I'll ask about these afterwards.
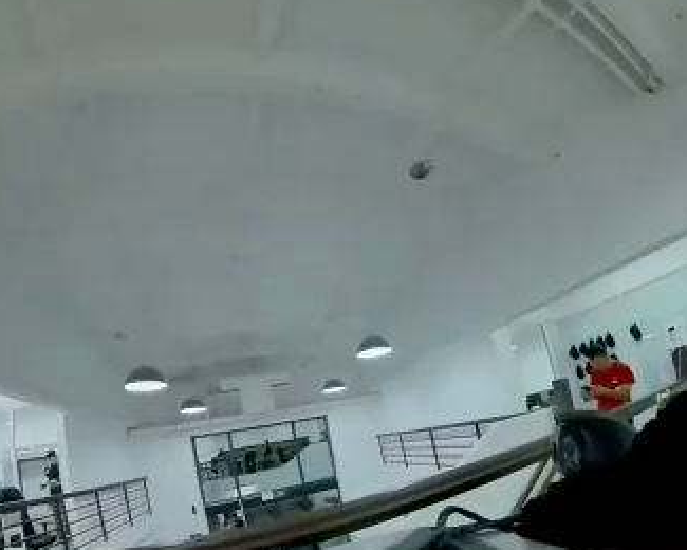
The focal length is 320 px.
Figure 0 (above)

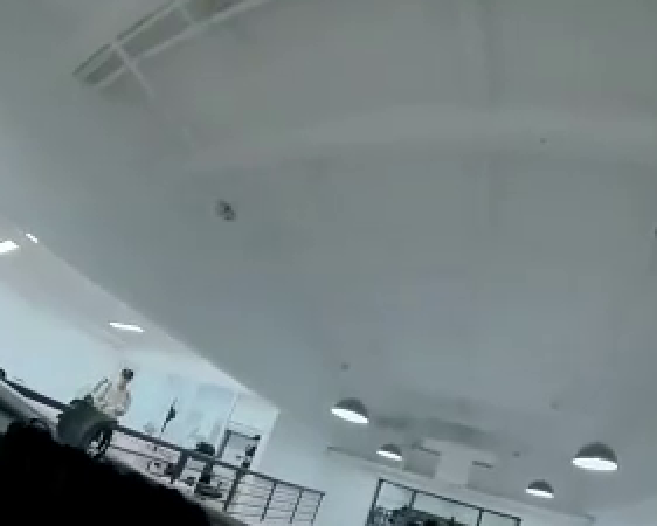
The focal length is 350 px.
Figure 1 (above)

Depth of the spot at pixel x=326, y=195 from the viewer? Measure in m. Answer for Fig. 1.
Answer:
~3.25 m
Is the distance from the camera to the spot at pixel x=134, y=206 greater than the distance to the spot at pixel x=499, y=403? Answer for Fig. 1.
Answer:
No
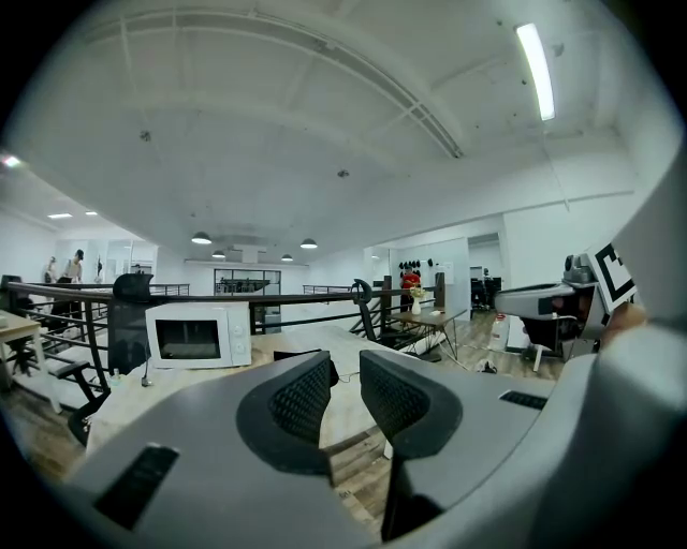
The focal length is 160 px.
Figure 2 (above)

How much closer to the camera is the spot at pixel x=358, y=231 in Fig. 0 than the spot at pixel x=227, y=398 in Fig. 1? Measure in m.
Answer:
2.16 m
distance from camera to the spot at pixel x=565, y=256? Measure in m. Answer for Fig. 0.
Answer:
~2.78 m
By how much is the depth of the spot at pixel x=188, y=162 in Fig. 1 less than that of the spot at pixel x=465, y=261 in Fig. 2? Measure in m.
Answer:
0.92 m
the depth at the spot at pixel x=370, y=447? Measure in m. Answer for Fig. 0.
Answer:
~6.13 m
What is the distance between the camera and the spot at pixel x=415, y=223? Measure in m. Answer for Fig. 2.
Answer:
~3.21 m
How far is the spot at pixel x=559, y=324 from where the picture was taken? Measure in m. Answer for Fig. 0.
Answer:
~4.46 m
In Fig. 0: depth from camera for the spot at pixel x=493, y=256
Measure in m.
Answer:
~3.66 m
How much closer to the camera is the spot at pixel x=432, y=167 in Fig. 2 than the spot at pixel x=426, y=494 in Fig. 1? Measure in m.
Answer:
3.14 m
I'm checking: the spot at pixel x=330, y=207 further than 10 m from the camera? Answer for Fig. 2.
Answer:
No
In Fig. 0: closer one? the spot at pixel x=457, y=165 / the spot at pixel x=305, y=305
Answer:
The spot at pixel x=457, y=165
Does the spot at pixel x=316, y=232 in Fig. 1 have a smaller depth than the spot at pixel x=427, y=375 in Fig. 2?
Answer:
No
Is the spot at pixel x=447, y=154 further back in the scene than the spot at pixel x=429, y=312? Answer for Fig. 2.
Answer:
Yes
